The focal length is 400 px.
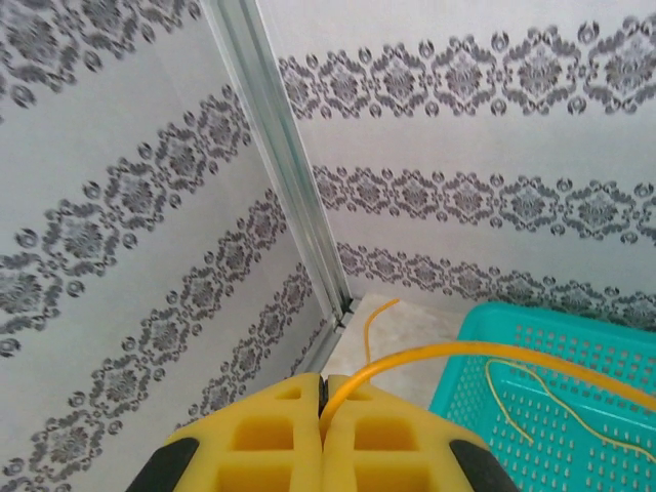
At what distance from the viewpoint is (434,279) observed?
0.55 meters

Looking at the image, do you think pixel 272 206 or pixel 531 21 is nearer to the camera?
pixel 531 21

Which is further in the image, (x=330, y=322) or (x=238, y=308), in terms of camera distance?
(x=330, y=322)

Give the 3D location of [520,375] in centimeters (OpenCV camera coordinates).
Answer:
(23.1, 14.6, 46.4)

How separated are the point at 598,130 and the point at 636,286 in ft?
0.60

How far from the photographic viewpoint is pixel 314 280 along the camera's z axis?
0.63 m

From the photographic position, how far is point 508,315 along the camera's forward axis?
1.423 ft

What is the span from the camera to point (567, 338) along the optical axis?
412 millimetres

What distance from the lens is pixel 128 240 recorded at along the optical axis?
356mm

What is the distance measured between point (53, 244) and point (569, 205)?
1.484 feet

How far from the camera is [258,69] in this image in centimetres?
42.3

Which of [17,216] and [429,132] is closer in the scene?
[17,216]

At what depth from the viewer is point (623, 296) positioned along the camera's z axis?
0.42 metres

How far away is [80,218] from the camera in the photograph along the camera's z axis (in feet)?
1.04

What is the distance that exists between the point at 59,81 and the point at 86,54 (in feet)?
0.10

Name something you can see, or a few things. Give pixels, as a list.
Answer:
- yellow cable [440, 354]

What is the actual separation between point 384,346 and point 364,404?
1.671 feet

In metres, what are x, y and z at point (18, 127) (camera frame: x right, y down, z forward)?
(-0.207, -0.083, 0.273)
